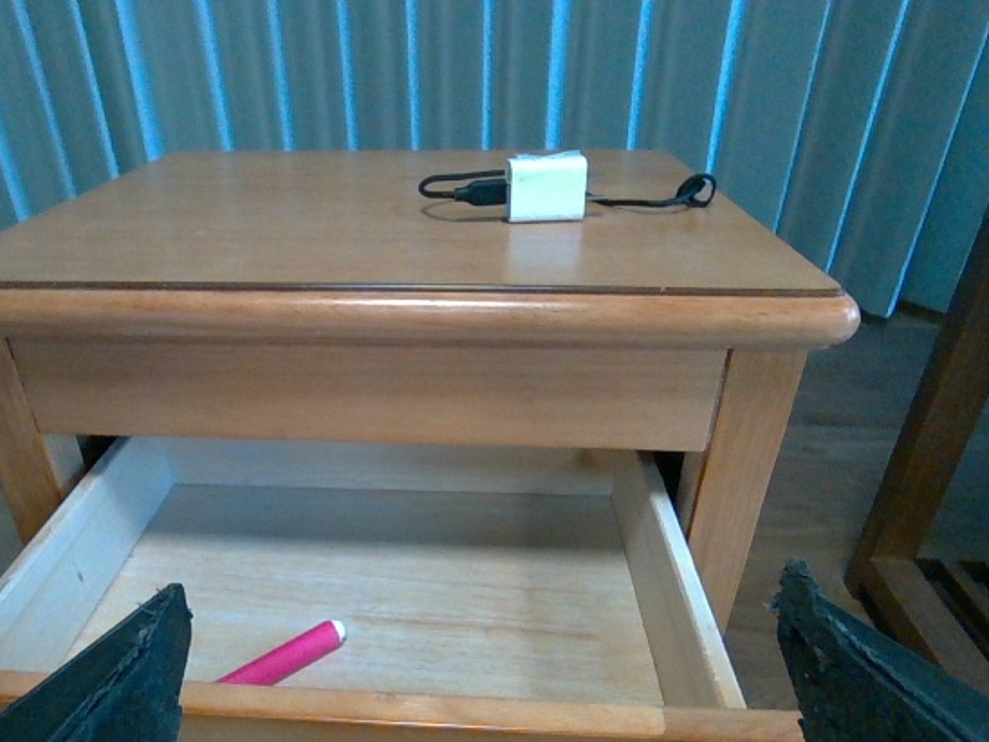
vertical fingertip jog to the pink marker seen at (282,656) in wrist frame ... down 235 millimeters
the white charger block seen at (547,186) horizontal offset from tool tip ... right 74 millimeters
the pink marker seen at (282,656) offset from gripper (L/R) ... left 81 millimeters
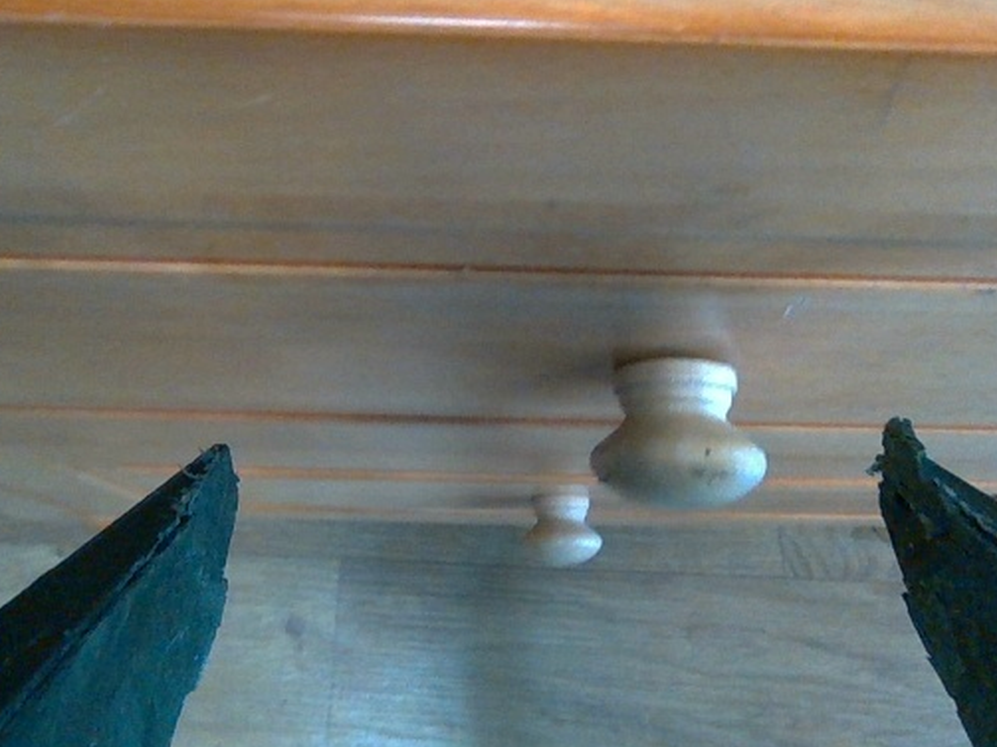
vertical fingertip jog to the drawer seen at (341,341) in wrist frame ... up 11 millimeters
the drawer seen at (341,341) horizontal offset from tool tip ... left 26 millimeters
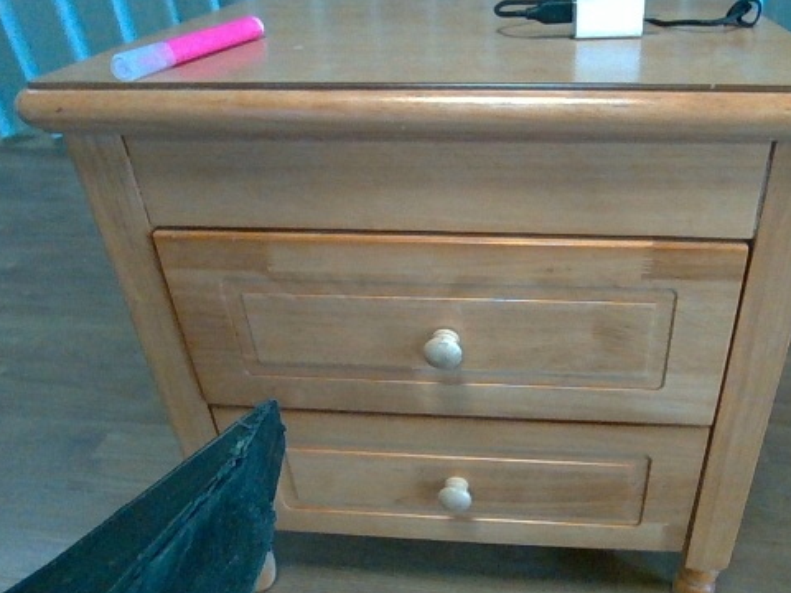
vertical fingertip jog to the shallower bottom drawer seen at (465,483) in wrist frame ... down 337 millimeters
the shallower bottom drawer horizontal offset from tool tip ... left 29 millimeters
